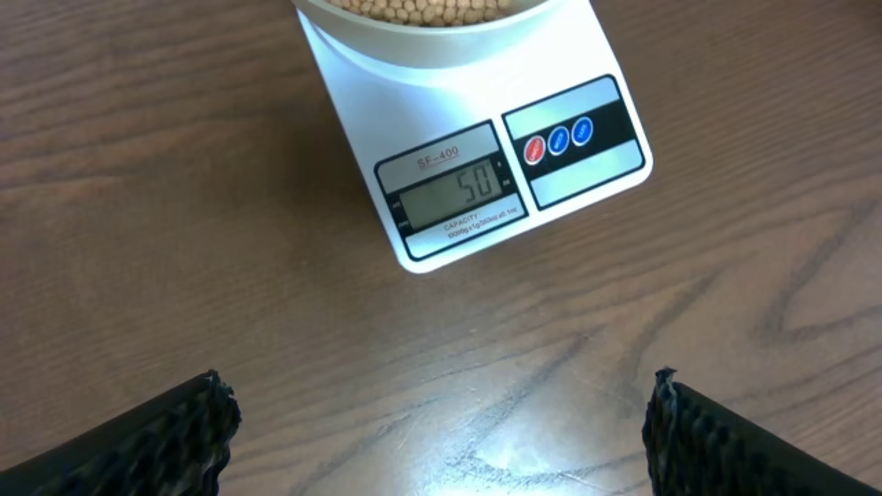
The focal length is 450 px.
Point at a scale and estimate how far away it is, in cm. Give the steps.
Pixel: (498, 142)
Opposite edges: (351, 148), (608, 44)
Size in pixels = √((608 - 351)² + (148 - 44)²) = 277 px
True size ≈ 15.0 cm
Distance from the camera = focal length · true size / size in pixels = 450 · 15.0 / 277 = 24.4 cm
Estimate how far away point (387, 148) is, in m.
0.231
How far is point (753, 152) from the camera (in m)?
0.264
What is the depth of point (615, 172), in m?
0.242
